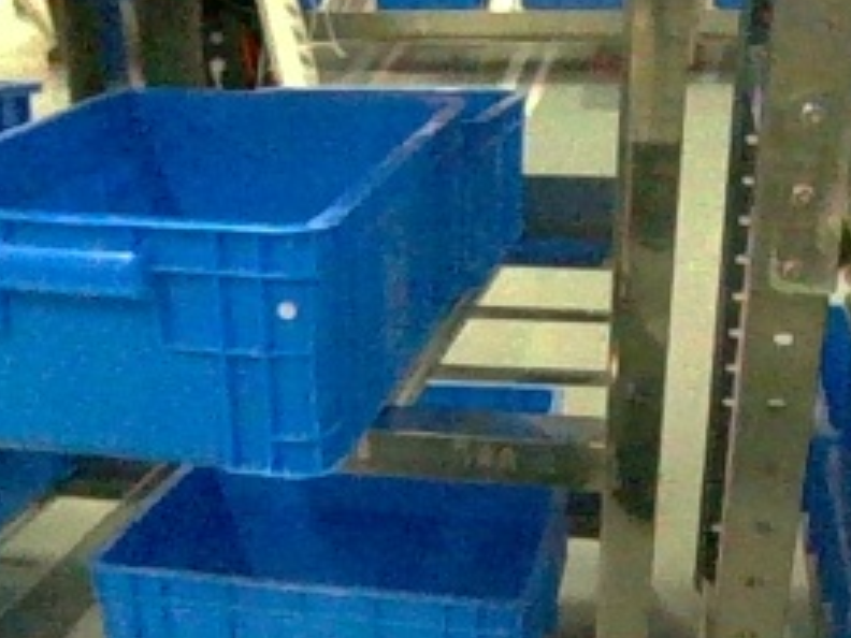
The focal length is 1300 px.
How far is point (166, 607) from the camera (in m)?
1.207
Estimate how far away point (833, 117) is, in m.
0.757
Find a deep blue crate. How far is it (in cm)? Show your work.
Pixel: (327, 610)
Endpoints: (99, 583), (551, 628)
Apparent size = sqrt((551 - 99)**2 + (628 - 583)**2) = 454 px
True size ~ 42.3 cm
Distance = focal length * true size / apparent size = 1300 * 42.3 / 454 = 121.1 cm
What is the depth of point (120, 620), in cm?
123.1
